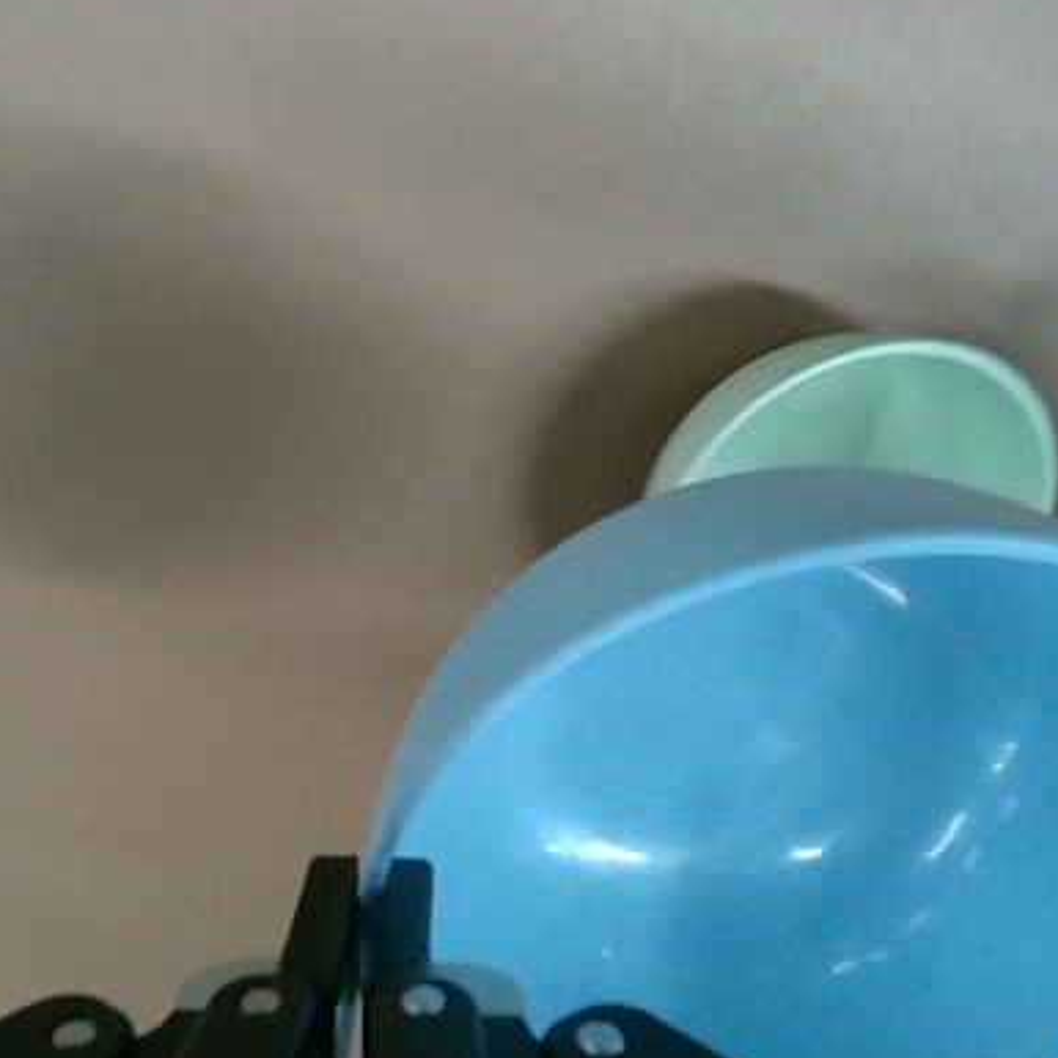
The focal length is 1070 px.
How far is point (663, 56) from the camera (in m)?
0.295
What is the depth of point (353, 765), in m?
0.406
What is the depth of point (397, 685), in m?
0.391
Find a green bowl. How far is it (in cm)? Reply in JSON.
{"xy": [867, 419], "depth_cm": 34.6}
